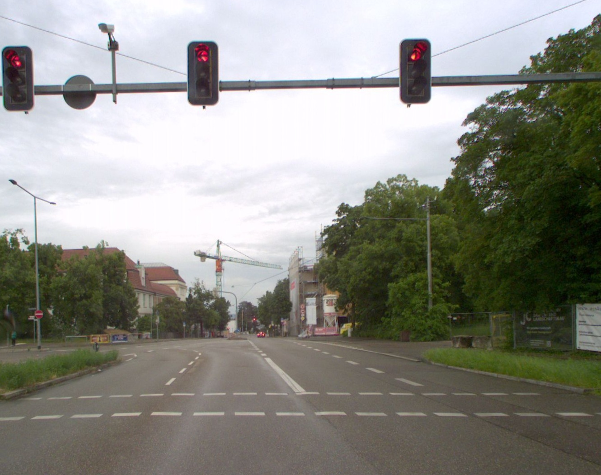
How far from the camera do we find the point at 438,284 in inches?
1474

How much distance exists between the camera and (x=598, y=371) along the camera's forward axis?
11.5 meters

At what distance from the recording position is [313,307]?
72.2 meters

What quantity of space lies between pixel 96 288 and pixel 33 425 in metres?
48.8

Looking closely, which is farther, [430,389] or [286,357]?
[286,357]

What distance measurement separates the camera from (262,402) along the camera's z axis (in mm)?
8144

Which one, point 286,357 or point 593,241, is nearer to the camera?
point 593,241

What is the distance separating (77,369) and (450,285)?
1407 inches

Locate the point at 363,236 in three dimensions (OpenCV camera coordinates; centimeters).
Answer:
(571, 9, 4413)

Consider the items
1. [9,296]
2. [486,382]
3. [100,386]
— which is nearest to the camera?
[100,386]

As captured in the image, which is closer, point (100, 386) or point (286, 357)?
point (100, 386)

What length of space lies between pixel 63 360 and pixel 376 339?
28.2m

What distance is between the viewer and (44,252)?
177 feet

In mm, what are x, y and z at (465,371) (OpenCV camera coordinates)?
(5306, 4358, 14822)

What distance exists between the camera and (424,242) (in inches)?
1529

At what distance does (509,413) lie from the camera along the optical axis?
7735mm

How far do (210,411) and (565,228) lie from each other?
16.0 metres

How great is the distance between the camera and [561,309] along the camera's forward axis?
63.0 feet

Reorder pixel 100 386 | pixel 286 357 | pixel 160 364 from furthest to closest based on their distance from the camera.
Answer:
pixel 286 357 → pixel 160 364 → pixel 100 386

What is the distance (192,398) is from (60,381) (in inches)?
221

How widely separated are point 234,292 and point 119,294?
16009mm

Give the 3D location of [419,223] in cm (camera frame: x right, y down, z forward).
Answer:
(1001, -89, 4123)

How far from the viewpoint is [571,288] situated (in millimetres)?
18120
